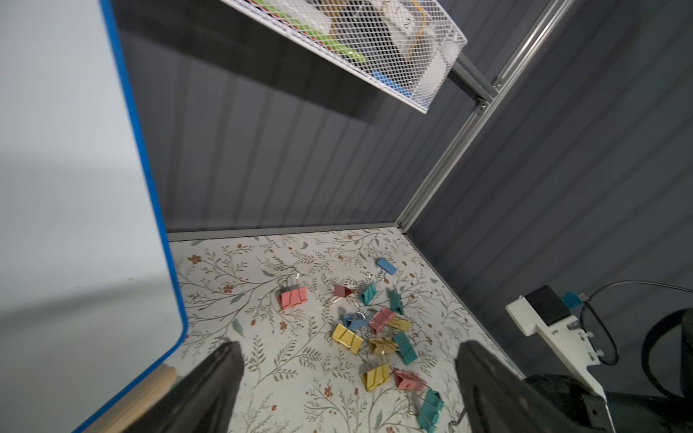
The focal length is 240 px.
Q: Which horizontal and vertical shift centers the end effector on the pink clip near (408,381)? In mm, please.
A: Right: 104 mm, then down: 330 mm.
Q: Identify whether the whiteboard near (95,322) is left or right of the gripper in the image.
A: Left.
Q: the teal clip near (405,349) less than 600 mm from the end effector fingertips
Write 1 for yes and 0 for no.
A: 1
Q: Teleop check — nudging the hand 80 mm forward, would it still be short of the pink clip near (408,381)? Write 1 for yes and 0 for no.
A: 1
